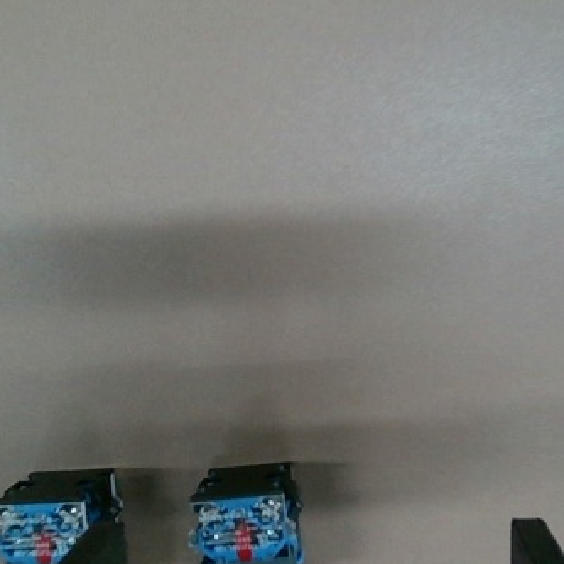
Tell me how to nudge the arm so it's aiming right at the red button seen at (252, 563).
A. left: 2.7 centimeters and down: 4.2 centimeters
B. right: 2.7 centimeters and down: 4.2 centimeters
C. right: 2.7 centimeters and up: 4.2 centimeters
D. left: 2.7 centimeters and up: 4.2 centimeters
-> A. left: 2.7 centimeters and down: 4.2 centimeters
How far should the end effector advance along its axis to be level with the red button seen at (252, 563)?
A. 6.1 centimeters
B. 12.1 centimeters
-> A. 6.1 centimeters
